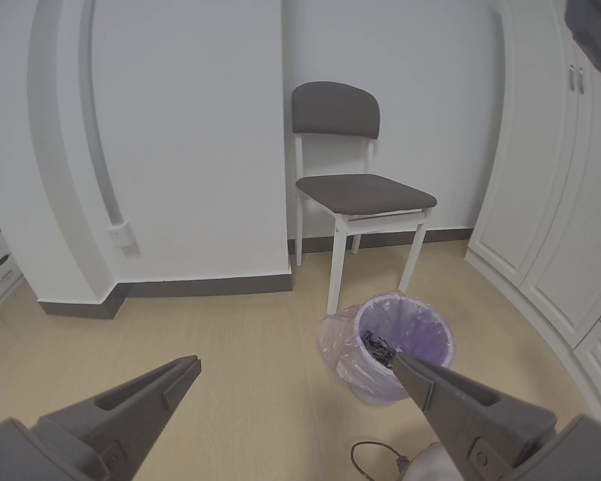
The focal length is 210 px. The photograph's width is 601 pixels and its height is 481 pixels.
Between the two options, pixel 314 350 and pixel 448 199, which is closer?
pixel 314 350

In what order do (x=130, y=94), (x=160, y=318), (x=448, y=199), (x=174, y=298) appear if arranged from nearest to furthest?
(x=130, y=94), (x=160, y=318), (x=174, y=298), (x=448, y=199)

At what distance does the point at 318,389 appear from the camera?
1.633 ft

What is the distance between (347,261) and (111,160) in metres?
1.09

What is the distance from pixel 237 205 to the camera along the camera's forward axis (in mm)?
666

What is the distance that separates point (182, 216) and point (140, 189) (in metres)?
0.18

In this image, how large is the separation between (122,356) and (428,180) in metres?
1.61

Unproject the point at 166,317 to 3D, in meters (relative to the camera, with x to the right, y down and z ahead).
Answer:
(-0.533, 0.300, 0.692)

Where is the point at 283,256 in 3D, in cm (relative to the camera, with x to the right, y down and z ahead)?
(-6.6, 6.0, 78.5)

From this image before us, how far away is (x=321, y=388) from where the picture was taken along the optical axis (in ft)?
1.65

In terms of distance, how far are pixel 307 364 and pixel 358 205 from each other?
0.48 m

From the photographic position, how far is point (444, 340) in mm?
383

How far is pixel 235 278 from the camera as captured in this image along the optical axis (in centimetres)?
79.0

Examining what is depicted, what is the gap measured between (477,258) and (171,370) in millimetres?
1404

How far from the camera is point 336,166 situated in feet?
3.06

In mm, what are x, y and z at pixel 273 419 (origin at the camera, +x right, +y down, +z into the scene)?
(-66, 458, 418)

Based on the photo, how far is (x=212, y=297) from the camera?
2.659 ft

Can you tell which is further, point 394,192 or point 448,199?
point 448,199

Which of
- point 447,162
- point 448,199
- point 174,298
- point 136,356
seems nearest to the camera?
point 136,356

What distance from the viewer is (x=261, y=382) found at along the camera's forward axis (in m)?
0.51

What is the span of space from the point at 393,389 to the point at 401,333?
0.17 m

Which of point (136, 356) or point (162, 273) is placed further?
point (162, 273)

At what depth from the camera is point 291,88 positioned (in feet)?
2.43
